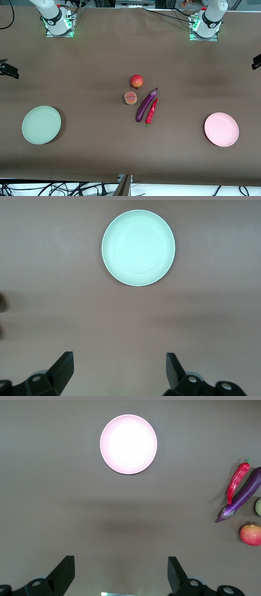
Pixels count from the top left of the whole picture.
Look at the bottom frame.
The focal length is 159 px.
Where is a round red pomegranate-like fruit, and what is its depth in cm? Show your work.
Location: (250, 534)
Endpoints: (250, 524), (250, 545)
Size in pixels = 545 - 524 = 21 px
Real size ≈ 7.6 cm
Depth = focal length * real size / size in pixels = 159 * 7.6 / 21 = 57.5 cm
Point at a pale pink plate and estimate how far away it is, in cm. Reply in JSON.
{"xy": [128, 444], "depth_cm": 55.5}
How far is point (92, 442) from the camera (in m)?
0.564
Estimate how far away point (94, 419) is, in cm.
54.9
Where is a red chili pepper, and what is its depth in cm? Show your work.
Location: (236, 481)
Endpoints: (226, 499), (246, 462)
Size in pixels = sqrt((246 - 226)^2 + (499 - 462)^2) = 42 px
Real size ≈ 14.4 cm
Depth = focal length * real size / size in pixels = 159 * 14.4 / 42 = 54.5 cm
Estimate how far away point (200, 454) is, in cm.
56.7
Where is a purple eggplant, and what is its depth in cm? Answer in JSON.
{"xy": [241, 496], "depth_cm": 57.1}
